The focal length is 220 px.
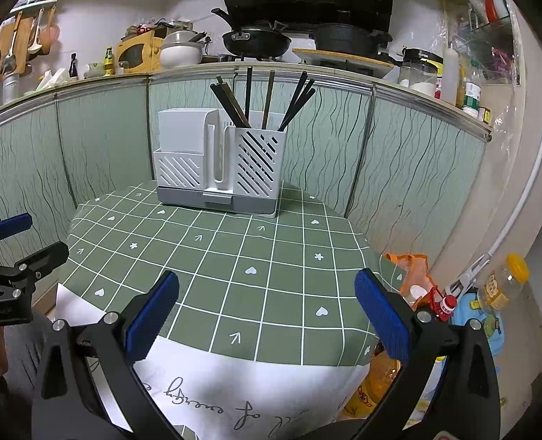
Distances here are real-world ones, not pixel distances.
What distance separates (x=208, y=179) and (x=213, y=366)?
306 millimetres

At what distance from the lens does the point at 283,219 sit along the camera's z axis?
0.410m

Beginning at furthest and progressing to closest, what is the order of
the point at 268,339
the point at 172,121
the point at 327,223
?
1. the point at 327,223
2. the point at 172,121
3. the point at 268,339

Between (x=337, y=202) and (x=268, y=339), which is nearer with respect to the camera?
(x=268, y=339)

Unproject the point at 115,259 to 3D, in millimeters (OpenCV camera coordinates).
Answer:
(-236, 63, 265)

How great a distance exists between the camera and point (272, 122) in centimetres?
38.1

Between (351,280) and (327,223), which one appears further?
(327,223)

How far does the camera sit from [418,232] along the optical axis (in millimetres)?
641

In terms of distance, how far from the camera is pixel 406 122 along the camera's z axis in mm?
492

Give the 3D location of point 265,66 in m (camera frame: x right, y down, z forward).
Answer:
(-0.015, -0.490, 0.563)

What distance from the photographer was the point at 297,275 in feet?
0.970

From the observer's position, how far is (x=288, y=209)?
1.449ft

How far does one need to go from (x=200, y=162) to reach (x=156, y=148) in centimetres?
69.3

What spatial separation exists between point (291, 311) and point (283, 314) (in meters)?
0.010

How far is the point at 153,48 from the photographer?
0.759 metres

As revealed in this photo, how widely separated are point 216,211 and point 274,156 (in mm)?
153

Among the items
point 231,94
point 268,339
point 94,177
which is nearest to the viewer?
point 268,339

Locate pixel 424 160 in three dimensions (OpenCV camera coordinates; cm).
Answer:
(47.1, -17.7, 52.4)

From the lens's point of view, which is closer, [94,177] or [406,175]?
[406,175]

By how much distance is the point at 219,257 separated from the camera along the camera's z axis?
30.4cm

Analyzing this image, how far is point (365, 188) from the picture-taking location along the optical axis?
640 mm

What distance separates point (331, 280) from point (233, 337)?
0.512 ft

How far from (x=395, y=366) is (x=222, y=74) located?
3.134 feet
